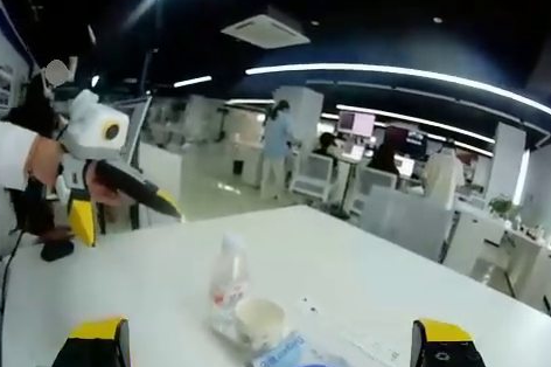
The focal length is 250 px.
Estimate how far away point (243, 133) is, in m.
5.328
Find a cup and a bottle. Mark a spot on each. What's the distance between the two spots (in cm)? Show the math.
Cup: at (259, 318), depth ≈ 33.9 cm
Bottle: at (229, 283), depth ≈ 35.0 cm
Offset in the image plane ≈ 6.8 cm
Depth offset = 35.0 - 33.9 = 1.1 cm
Straight-line distance = sqrt(offset in the image plane^2 + depth offset^2) = sqrt(6.8^2 + 1.1^2) = 6.9 cm
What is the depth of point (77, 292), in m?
0.374
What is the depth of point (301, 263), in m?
0.666
